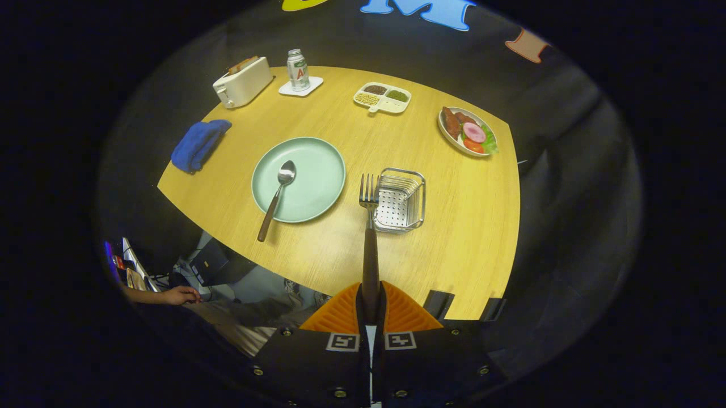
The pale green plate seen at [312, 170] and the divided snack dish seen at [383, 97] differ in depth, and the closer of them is the pale green plate.
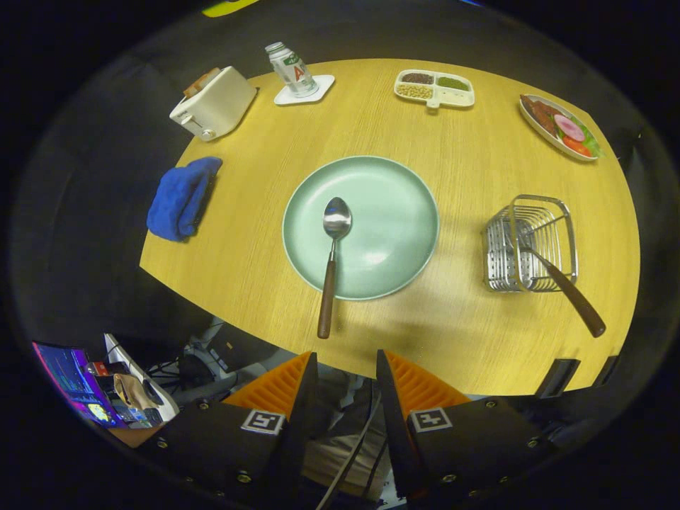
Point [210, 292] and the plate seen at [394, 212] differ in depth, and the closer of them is the plate seen at [394, 212].
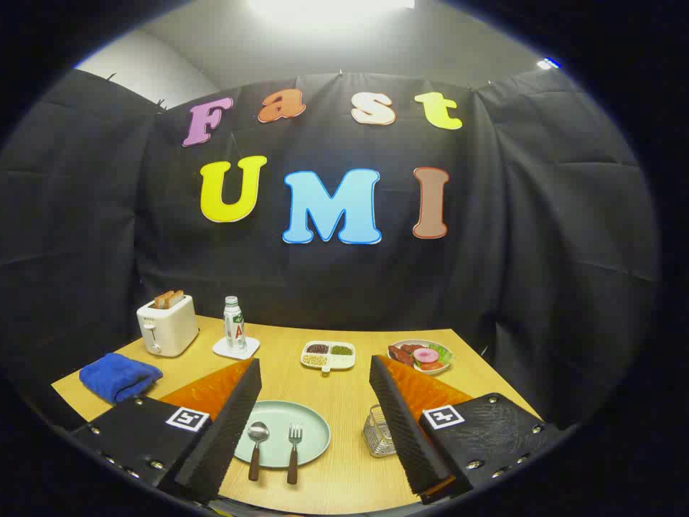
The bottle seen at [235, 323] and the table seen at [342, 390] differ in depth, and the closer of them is the table.
